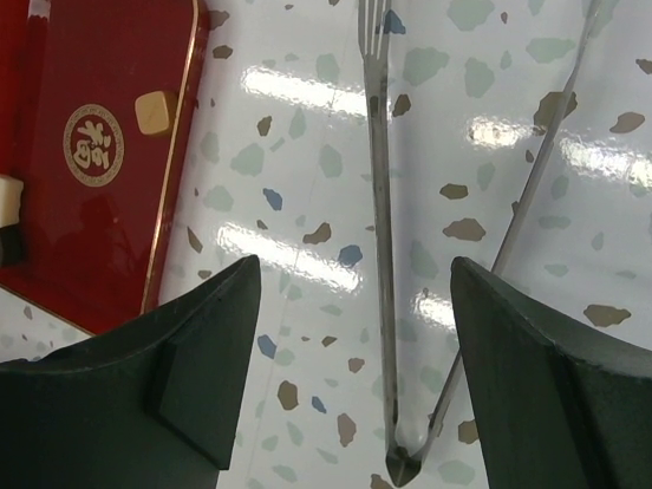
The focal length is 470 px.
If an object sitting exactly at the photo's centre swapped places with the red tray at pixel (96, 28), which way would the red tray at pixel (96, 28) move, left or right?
Right.
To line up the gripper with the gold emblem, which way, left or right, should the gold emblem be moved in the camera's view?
Right.
